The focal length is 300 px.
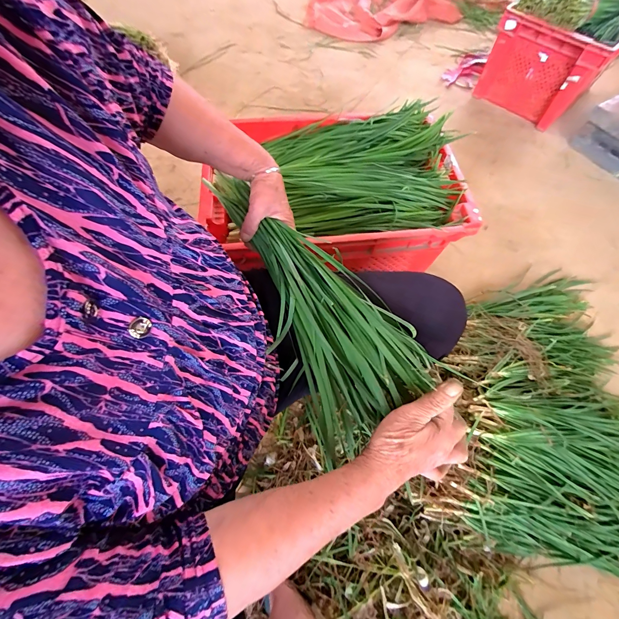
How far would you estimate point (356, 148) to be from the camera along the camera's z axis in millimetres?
755

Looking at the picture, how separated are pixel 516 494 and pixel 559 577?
270 mm

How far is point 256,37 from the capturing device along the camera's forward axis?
167.2 centimetres

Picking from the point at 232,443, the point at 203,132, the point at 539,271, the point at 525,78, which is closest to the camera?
the point at 232,443

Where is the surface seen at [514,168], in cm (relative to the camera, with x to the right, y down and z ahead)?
(86.3, -59.5, 124.5)

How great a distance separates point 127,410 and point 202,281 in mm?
125

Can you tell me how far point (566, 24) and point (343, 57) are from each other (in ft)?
3.136

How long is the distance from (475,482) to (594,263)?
0.928 metres

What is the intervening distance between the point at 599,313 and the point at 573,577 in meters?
0.731

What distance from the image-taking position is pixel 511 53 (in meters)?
1.280

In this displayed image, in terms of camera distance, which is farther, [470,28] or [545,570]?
[470,28]

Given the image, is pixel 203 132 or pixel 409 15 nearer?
pixel 203 132

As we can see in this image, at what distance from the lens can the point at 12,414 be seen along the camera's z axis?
6.02 inches

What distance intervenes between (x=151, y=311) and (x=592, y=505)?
930 mm

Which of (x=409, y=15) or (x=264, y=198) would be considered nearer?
(x=264, y=198)

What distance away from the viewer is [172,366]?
0.742 feet

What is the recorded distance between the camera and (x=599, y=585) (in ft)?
2.145

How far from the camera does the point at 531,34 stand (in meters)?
1.182

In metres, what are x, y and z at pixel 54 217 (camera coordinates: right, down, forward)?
(-0.152, -0.055, 0.177)

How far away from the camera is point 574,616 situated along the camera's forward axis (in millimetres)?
627

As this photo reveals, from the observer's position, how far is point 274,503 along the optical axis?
0.273 metres

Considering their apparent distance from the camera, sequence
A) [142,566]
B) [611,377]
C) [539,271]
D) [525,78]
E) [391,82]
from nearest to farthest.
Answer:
[142,566]
[611,377]
[539,271]
[525,78]
[391,82]

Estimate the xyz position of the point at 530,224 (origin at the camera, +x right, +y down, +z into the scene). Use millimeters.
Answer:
(820, -314, 1096)
